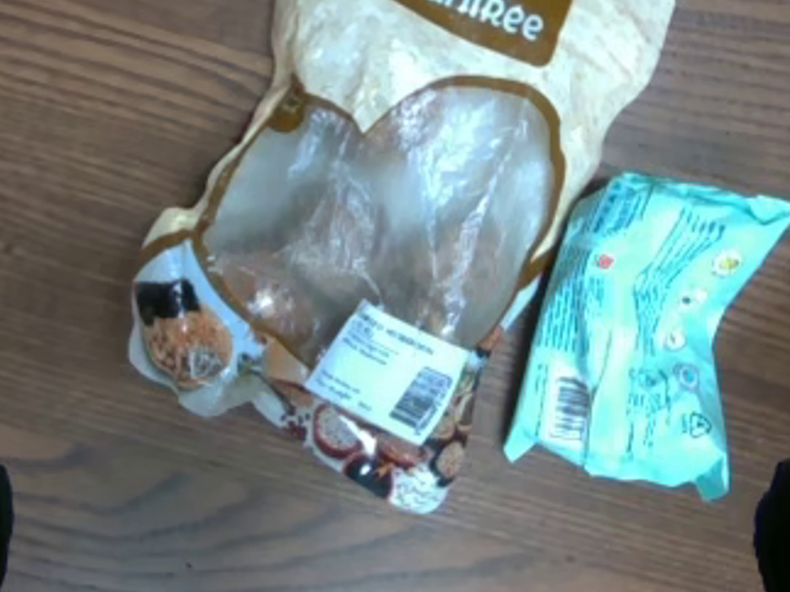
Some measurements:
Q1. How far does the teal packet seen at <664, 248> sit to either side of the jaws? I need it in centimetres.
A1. Estimate: 10.4 cm to the right.

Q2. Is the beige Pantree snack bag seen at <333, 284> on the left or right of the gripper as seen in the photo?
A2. I'm going with left.

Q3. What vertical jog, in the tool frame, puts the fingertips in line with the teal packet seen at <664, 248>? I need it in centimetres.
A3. For the arm to point straight at the teal packet seen at <664, 248>, its up/down shift in the tool frame is 6.5 cm down.

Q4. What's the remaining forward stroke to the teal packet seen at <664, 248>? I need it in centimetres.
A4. It's 18.1 cm.

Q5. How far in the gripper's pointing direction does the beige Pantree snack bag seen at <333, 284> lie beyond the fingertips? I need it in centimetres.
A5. About 16.6 cm, forward only.

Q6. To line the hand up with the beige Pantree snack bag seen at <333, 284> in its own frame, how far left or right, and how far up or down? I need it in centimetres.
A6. Go 1.4 cm to the left and 7.2 cm down.

